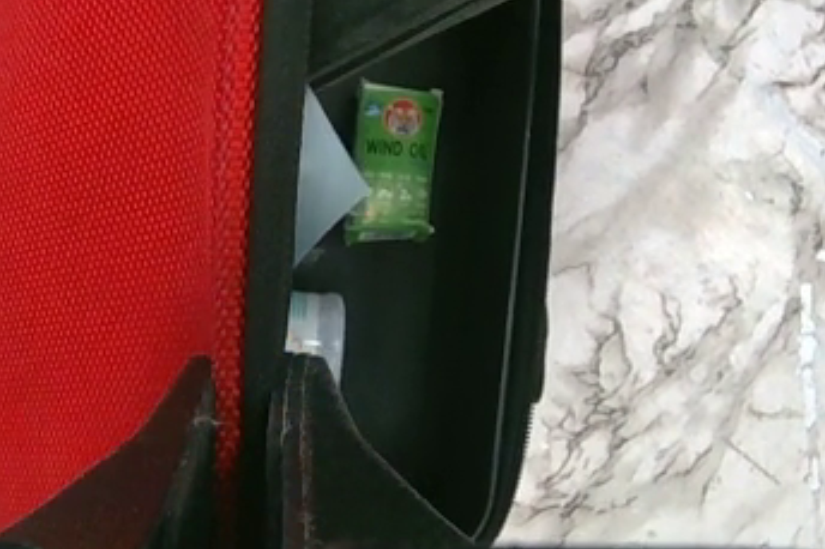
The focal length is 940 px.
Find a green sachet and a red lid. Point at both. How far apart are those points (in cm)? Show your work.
Green sachet: pixel (394, 161), depth ≈ 37.2 cm
Red lid: pixel (80, 34), depth ≈ 15.2 cm
Offset in the image plane ≈ 7.3 cm
Depth offset = 37.2 − 15.2 = 22.0 cm
Straight-line distance = √(offset in the image plane² + depth offset²) = √(7.3² + 22.0²) = 23.2 cm
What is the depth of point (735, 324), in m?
0.409
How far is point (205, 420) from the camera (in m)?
0.114
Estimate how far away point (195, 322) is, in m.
0.132
